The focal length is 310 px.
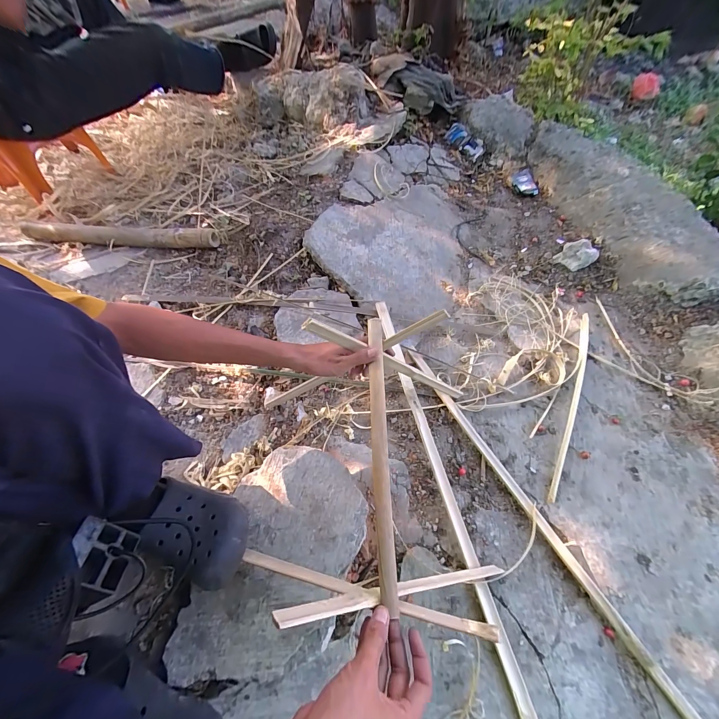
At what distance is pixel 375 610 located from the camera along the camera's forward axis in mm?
362

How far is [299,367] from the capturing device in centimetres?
50.8

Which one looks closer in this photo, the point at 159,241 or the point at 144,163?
the point at 159,241

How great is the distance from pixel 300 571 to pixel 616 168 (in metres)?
1.45

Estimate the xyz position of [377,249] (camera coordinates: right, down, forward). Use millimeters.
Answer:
(52, -320, 908)

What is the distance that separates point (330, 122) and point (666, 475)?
4.876 ft

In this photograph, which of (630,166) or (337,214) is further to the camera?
(630,166)

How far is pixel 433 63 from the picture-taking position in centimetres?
121.2

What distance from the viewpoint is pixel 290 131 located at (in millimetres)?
1290

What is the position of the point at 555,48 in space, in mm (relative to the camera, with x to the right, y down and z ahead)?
(998, -1585, 1596)

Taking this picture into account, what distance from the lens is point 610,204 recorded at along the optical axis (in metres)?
0.99

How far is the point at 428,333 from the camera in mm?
813

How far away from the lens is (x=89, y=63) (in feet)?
3.38

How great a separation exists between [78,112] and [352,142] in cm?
89.9

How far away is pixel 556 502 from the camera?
623 millimetres

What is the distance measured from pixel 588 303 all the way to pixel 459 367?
0.47 meters

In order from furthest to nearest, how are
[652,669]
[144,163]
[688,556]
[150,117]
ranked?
[150,117] > [144,163] > [688,556] > [652,669]

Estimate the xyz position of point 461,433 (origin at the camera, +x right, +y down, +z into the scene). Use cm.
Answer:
(22.4, 16.1, 68.6)

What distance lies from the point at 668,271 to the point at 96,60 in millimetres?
1906

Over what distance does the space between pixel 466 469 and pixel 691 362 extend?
0.65 metres

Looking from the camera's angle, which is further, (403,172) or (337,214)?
(403,172)

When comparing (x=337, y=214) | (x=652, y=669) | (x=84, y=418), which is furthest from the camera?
(x=337, y=214)

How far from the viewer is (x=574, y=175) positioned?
3.573ft
